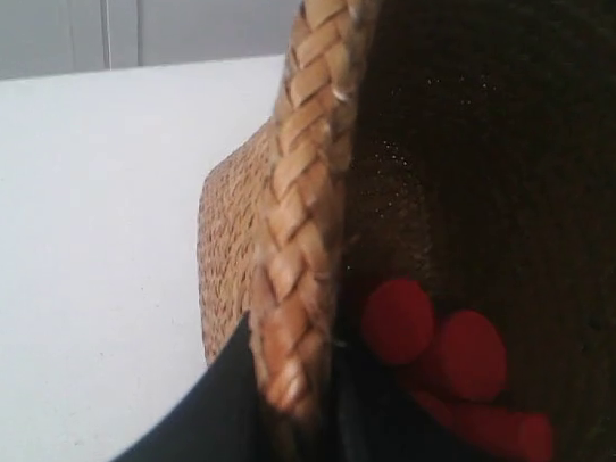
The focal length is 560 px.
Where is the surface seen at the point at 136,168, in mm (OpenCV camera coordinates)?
(-170, -62, 548)

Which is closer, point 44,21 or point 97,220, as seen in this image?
point 97,220

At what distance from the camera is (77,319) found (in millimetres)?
427

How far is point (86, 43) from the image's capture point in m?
0.833

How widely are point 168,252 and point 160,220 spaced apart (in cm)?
3.9

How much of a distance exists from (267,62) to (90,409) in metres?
0.497

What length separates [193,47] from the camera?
3.055ft

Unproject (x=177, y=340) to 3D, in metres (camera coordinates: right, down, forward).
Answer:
(-0.100, 0.084, 0.432)

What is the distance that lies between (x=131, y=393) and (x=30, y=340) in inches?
3.38

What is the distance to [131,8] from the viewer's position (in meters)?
0.830

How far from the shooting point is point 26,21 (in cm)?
77.3

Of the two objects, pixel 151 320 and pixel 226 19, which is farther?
pixel 226 19

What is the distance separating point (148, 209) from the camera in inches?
20.26

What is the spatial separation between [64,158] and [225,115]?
0.184 meters

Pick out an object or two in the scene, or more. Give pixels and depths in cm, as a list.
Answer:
- table [63, 236]: 47.6 cm
- grey wall [96, 9]: 80.5 cm

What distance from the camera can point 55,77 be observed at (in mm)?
619

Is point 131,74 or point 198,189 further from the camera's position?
point 131,74

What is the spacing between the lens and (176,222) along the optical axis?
1.676 ft
